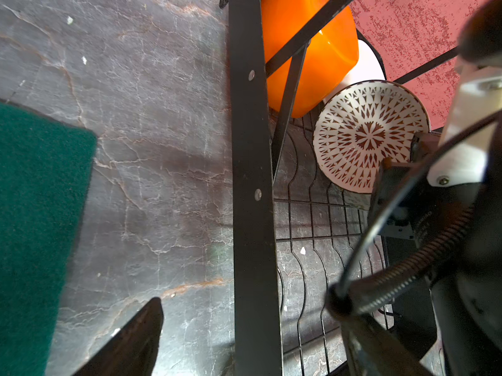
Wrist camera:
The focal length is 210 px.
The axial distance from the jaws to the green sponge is 5.6 cm.
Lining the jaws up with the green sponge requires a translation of 13.0 cm to the left and 4.7 cm up.
